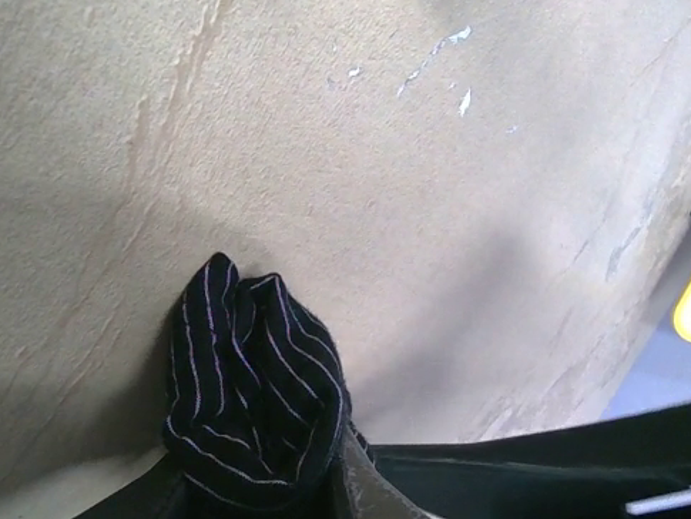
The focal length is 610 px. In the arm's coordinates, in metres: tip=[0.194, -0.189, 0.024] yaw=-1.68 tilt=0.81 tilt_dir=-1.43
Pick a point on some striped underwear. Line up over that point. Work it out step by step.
Striped underwear: at (255, 387)
Going straight down, the gripper lands at: (218, 393)
Offset right in the image ≈ -0.003 m
Offset up in the image ≈ 0.018 m
Image right, in the arm's axes = (cos(yaw), sin(yaw)) = (cos(-1.68), sin(-1.68)) = (-0.109, -0.994)
Image up, in the arm's axes = (-sin(yaw), cos(yaw)) = (0.994, -0.109)
Move = offset right × image right + offset up × image up = -0.003 × (-0.109, -0.994) + 0.018 × (0.994, -0.109) = (0.018, 0.001) m
Goal = tip + move = (0.194, -0.189) + (0.018, 0.001) = (0.212, -0.188) m
Distance to move = √(0.018² + 0.001²) = 0.018 m
Lined up already (within 0.02 m)? 0.018 < 0.02, so yes
